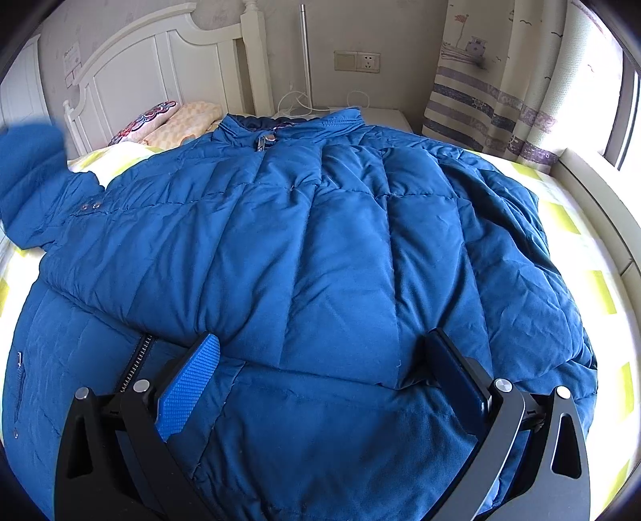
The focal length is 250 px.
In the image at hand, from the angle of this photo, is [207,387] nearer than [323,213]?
Yes

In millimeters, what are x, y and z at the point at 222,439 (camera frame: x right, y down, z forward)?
(-41, 72, 78)

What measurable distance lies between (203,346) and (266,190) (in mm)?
110

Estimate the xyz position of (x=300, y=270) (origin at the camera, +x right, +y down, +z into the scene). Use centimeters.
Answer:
(-1.1, 0.3, 12.1)

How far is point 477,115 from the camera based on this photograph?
1.592 feet

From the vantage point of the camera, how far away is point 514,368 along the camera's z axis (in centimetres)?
8.1

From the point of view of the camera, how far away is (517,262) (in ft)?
0.360

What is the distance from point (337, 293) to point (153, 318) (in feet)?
0.330

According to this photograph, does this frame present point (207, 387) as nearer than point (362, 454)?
No

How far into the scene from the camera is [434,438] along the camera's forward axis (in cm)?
7.4

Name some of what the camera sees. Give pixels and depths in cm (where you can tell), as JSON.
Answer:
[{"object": "wall", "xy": [400, 31]}, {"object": "bed", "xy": [561, 224]}, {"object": "patterned pillow", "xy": [144, 120], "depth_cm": 62.4}, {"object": "curtain", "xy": [492, 88], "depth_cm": 38.9}, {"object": "folded peach blanket", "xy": [188, 120], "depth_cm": 71.6}, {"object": "bright window", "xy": [635, 116]}]

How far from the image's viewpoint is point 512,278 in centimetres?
10.5

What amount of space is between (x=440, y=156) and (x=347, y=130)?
0.346ft

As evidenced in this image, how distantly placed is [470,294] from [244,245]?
0.121m

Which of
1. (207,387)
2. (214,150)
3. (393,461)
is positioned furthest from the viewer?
(214,150)

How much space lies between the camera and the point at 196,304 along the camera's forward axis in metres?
0.112

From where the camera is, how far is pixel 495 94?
0.381m

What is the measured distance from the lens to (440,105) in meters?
0.550
